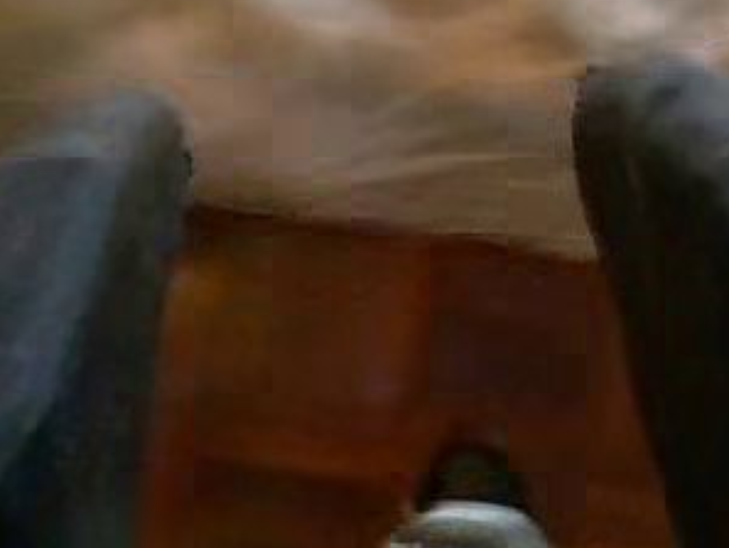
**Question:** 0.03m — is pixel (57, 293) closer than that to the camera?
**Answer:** no

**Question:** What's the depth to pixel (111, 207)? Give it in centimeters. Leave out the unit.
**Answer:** 7

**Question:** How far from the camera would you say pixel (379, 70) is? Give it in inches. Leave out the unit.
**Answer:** 14

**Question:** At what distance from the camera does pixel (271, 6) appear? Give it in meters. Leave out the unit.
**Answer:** 0.32

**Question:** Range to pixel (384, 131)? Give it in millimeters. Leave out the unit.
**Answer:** 384

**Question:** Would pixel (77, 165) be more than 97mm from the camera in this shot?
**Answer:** no

